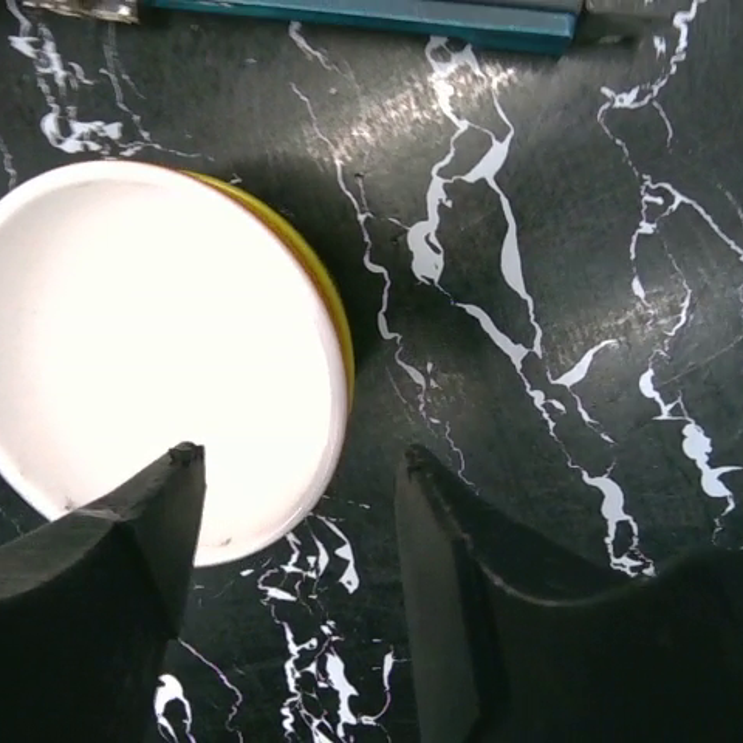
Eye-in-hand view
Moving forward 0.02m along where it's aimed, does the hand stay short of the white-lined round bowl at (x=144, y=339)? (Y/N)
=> Y.
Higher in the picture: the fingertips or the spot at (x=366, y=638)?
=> The fingertips.
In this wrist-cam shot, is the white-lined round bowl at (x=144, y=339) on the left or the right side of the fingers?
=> Left.
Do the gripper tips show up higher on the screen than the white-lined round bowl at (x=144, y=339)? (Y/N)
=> N.
